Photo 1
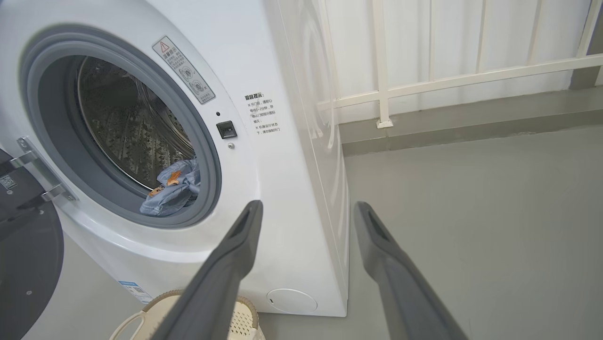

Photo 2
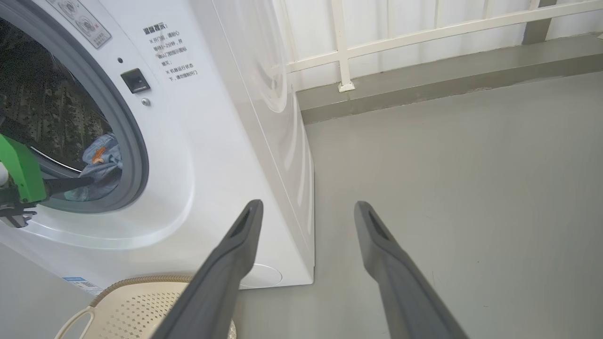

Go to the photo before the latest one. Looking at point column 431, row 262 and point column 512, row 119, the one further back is point column 512, row 119.
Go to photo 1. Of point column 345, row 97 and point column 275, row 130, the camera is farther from point column 345, row 97.
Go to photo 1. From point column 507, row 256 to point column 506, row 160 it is 38.0 cm.
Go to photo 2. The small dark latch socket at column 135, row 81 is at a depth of 22.7 cm.
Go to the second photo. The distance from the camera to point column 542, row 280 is 35.5 cm.
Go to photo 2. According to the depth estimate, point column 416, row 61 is 93.1 cm from the camera.
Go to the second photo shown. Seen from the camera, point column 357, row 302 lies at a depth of 41.6 cm.
